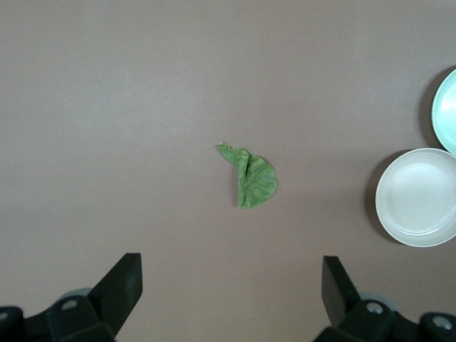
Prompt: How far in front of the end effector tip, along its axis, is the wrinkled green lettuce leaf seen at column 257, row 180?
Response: About 448mm, forward only.

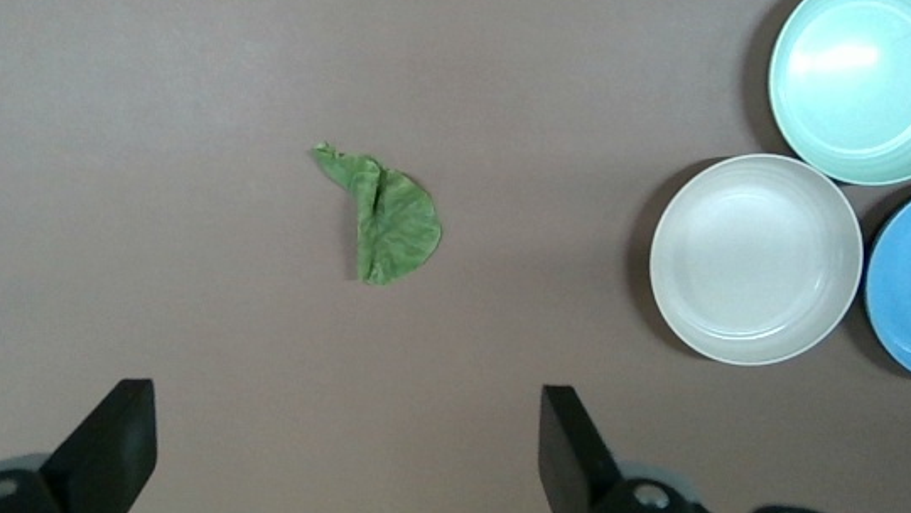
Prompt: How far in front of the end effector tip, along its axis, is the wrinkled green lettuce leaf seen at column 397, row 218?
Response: About 448mm, forward only.

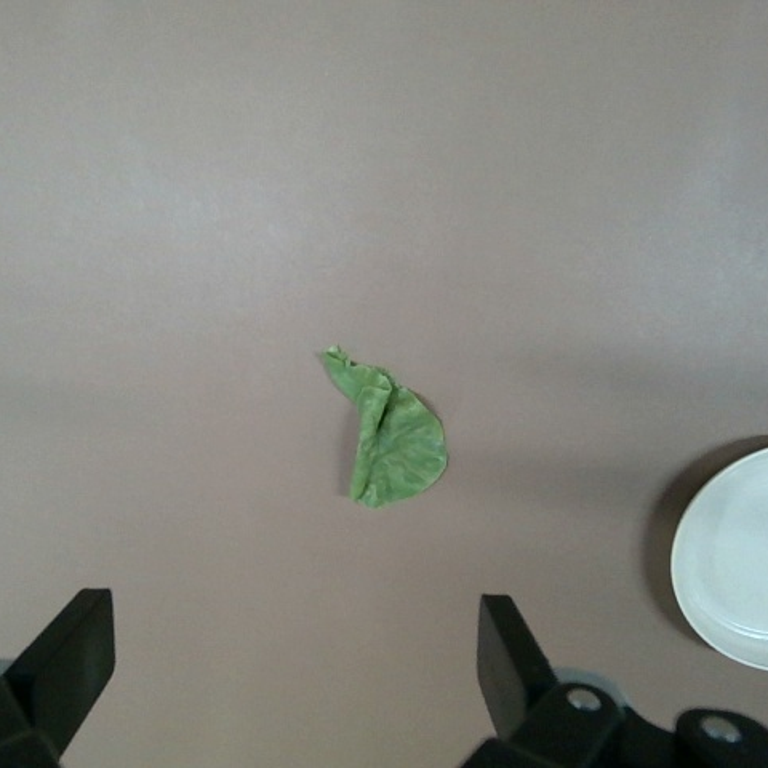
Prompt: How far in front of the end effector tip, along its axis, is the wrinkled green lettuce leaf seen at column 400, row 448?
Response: About 372mm, forward only.

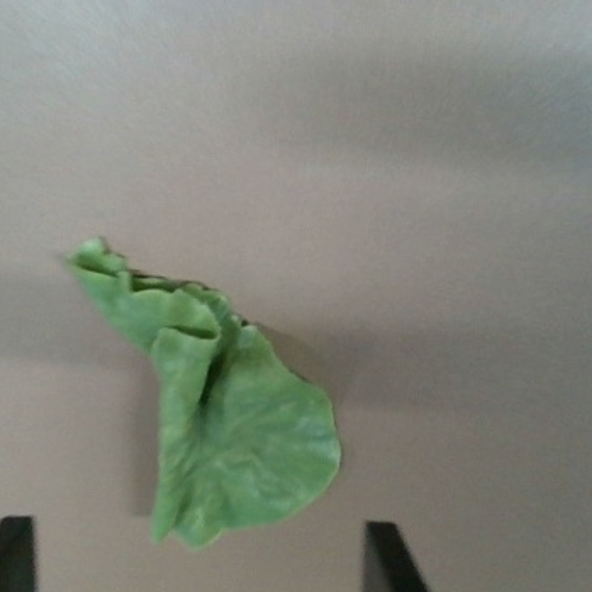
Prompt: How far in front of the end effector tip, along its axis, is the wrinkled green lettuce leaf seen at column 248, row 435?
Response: About 115mm, forward only.

